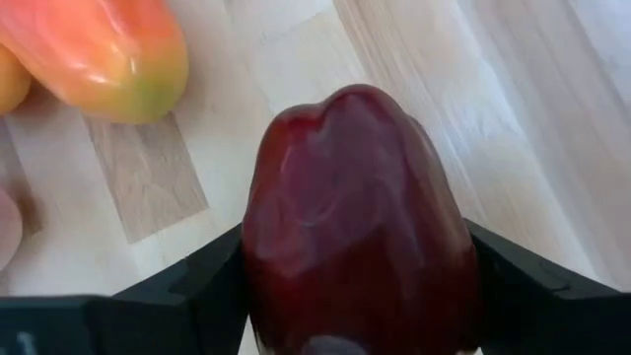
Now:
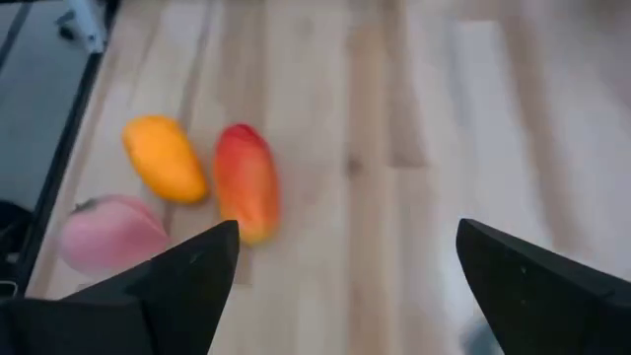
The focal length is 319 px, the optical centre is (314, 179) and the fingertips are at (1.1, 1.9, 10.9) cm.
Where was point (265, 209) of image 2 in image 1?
[132, 18]
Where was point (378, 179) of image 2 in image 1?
out of view
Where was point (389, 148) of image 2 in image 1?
out of view
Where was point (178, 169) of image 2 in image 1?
out of view
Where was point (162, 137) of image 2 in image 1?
out of view
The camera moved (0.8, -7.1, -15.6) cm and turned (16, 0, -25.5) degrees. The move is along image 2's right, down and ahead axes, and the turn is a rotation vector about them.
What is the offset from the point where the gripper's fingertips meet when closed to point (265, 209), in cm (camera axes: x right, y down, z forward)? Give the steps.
In image 1: (132, 18)
Lens distortion: small
Corrected for the turn = (132, 18) rotated by (-16, 0, 25.5) degrees = (212, 63)
Parallax in y = 63 - 209 = -146 px
Pixels from centre = 63 - 179 = -116 px
Depth = (focal length * move down - pixels from centre * move ahead) / parallax = (319 * (-7.1) - (-116) * (-15.6)) / (-146) = (-2264.9 - 1809.6) / (-146) = -4074.5 / (-146) = 27.9 cm
Right of the camera = (x - centre x) * depth / focal length = (265 - 314) * 27.9 / 319 = -4.3 cm
Down from the camera = (y - centre y) * depth / focal length = (209 - 179) * 27.9 / 319 = 2.6 cm
Offset = (right, down, depth) - fingertips = (-4.3, 2.6, 27.9) - (1.1, 1.9, 10.9) = (-5.4, 0.7, 17.0) cm
Between the fingers? no
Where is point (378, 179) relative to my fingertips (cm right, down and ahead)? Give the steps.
In image 1: out of view, so can't triangulate
Depth by eye ≈ 32.4 cm
Right of the camera = (x - centre x) * depth / focal length = (378 - 314) * 32.4 / 319 = 6.5 cm
Down from the camera = (y - centre y) * depth / focal length = (179 - 179) * 32.4 / 319 = 0.0 cm
Offset = (right, down, depth) - fingertips = (6.5, 0.0, 32.4) - (1.1, 1.9, 10.9) = (5.4, -1.9, 21.5) cm
Between the fingers? no
